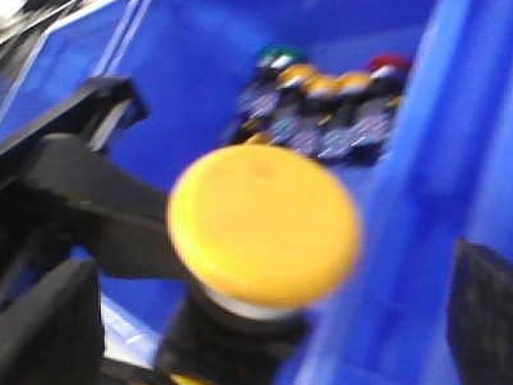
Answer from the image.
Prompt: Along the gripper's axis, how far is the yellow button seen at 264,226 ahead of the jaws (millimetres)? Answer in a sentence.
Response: Measured along the approach axis, the fingertips are short of the yellow button seen at 264,226 by 9 mm.

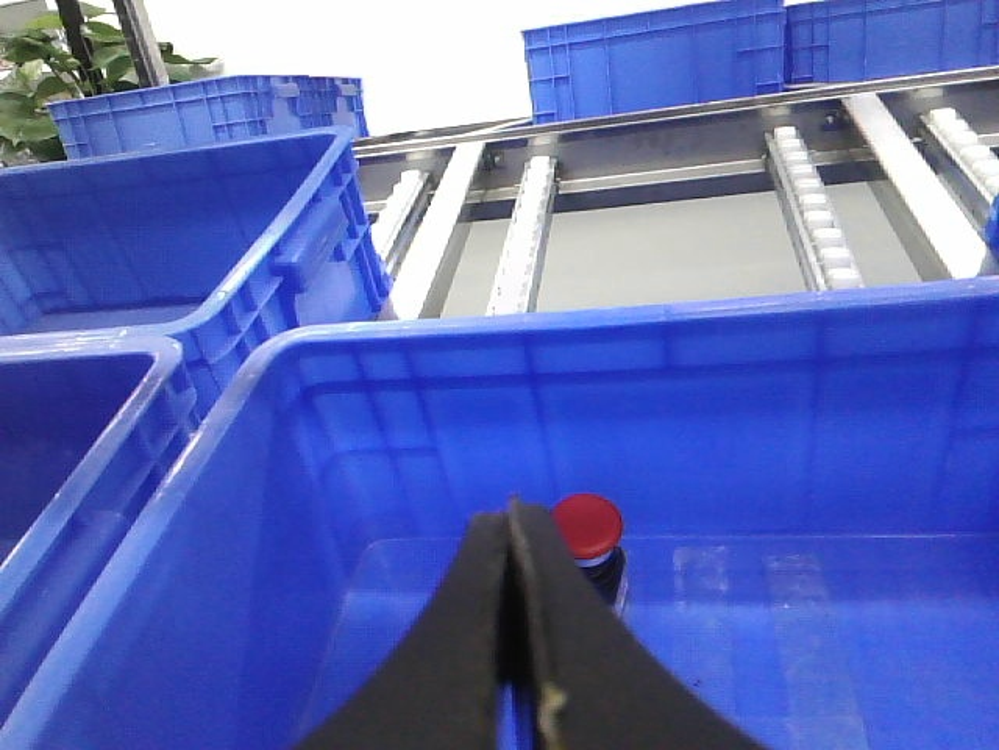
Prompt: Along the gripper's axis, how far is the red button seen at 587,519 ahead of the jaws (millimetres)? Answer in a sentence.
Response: Measured along the approach axis, the fingertips are short of the red button seen at 587,519 by 235 mm.

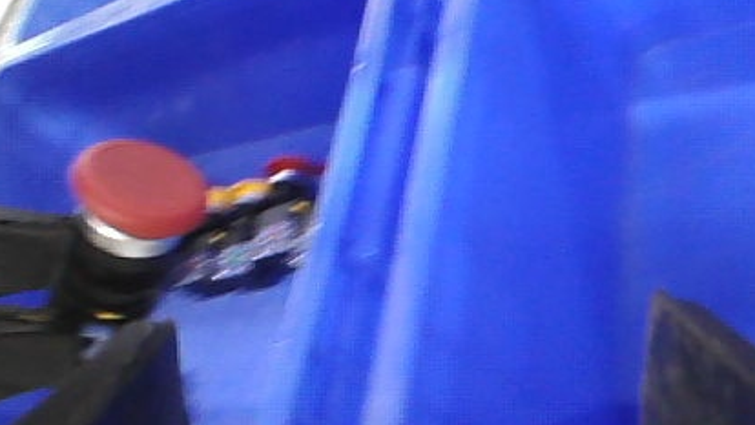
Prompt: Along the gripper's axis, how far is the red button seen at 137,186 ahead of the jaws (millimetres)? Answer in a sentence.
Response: Measured along the approach axis, the fingertips are short of the red button seen at 137,186 by 126 mm.

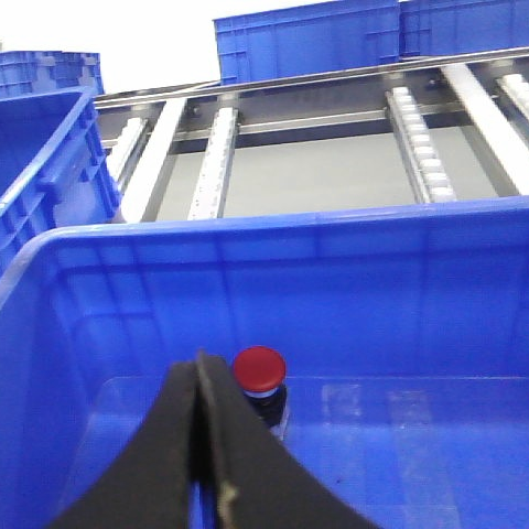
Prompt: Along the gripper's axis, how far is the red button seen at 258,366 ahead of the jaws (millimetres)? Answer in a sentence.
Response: Measured along the approach axis, the fingertips are short of the red button seen at 258,366 by 233 mm.

